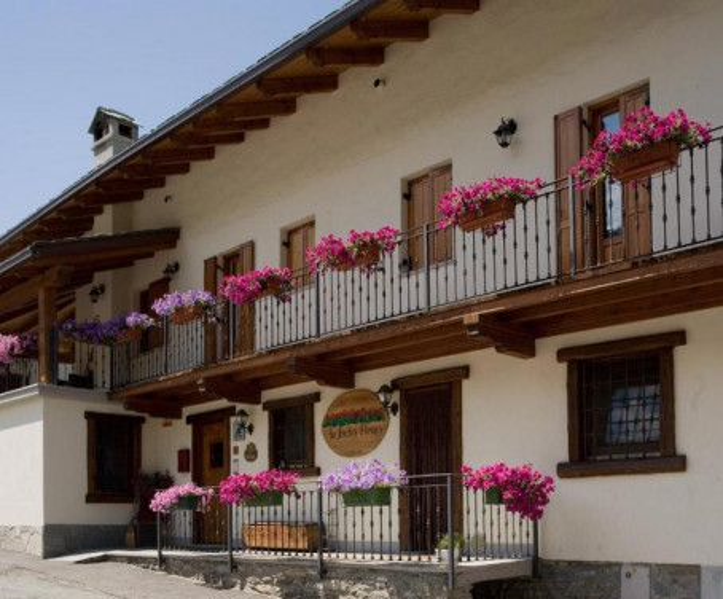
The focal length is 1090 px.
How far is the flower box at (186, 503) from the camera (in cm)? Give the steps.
Opposite edges: (176, 502), (199, 503)
Actual span ≈ 33.7 cm
Span in the image = √((199 − 176)² + (503 − 502)²) = 23 px
Depth = focal length × actual span ÷ span in the image = 1090 × 33.7 ÷ 23 = 1597.1 cm
